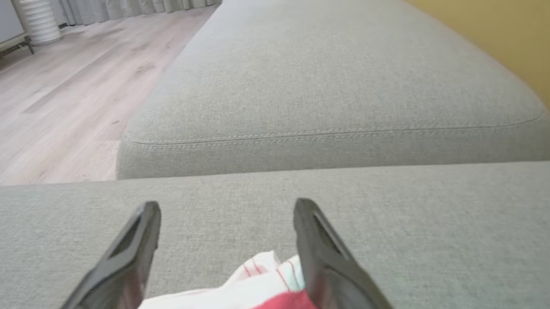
Along the optical axis, what's the offset from the point at <540, 142> to the point at <73, 51>? Tell me briefly.
Answer:
by 1926 millimetres
Can you tell how far the yellow backrest at pixel <525, 12> is from the camera? Answer in a sentence.
Answer:
It's roughly 540 millimetres from the lens.
Determine the distance from the point at <73, 51> to the yellow backrest at pixel <525, 12>. Answer in a sentence.
Answer:
It's about 2636 millimetres.
